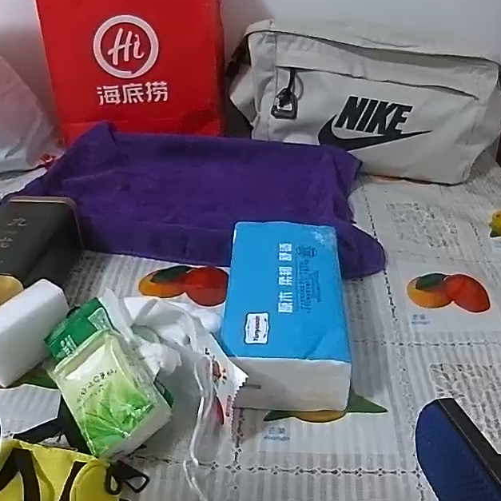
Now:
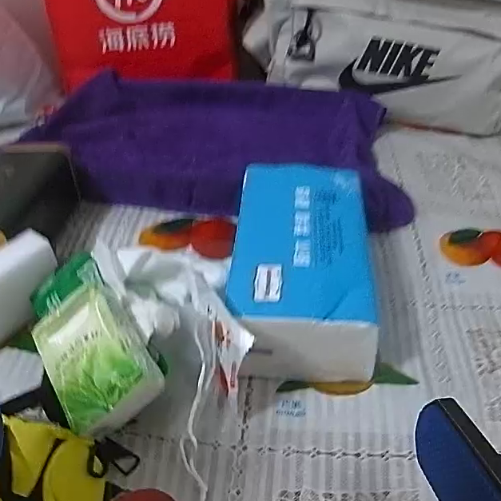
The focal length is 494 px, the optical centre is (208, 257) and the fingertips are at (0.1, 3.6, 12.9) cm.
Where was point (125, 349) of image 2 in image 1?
[137, 385]
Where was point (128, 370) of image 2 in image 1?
[140, 402]
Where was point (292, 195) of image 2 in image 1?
[276, 249]
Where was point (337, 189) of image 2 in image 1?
[316, 244]
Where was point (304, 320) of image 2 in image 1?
[288, 359]
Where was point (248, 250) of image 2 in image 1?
[238, 298]
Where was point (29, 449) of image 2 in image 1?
[51, 471]
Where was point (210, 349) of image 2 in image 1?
[208, 384]
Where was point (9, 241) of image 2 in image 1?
[26, 289]
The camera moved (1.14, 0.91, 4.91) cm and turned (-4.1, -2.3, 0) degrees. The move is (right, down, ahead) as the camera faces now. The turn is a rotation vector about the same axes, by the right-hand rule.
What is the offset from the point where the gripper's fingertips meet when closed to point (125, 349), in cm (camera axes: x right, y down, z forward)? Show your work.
Match in image 1: (137, 385)
Lens distortion: small
With the camera's turn undone = (137, 385) rotated by (4.1, 2.3, 0) degrees = (158, 347)
Parallax in x = 158 − 125 = 33 px
Pixels from centre = 158 − 208 = -50 px
Depth = (focal length × move right − pixels from centre × move ahead) / parallax = (494 × 1.14 − (-50) × 4.91) / 33 = (563.16 − (-245.5)) / 33 = 808.66 / 33 = 24.5 cm
Right of the camera ≈ -4.2 cm
Down from the camera ≈ 4.7 cm
From the fingertips = (right, down, depth) − fingertips = (-4.2, 4.7, 24.5) − (0.1, 3.6, 12.9) = (-4.3, 1.1, 11.6) cm
Would closing now pinch that exact spot? no
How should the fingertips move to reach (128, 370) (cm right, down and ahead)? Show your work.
Match in image 1: (140, 402)
Lens distortion: small
With the camera's turn undone = (140, 402) rotated by (4.1, 2.3, 0) degrees = (161, 364)
Parallax in x = 161 − 128 = 33 px
Pixels from centre = 161 − 208 = -47 px
Depth = (focal length × move right − pixels from centre × move ahead) / parallax = (494 × 1.14 − (-47) × 4.91) / 33 = (563.16 − (-230.77)) / 33 = 793.93 / 33 = 24.1 cm
Right of the camera ≈ -4.0 cm
Down from the camera ≈ 5.7 cm
From the fingertips = (right, down, depth) − fingertips = (-4.0, 5.7, 24.1) − (0.1, 3.6, 12.9) = (-4.1, 2.1, 11.2) cm
Would closing now pinch that exact spot? no
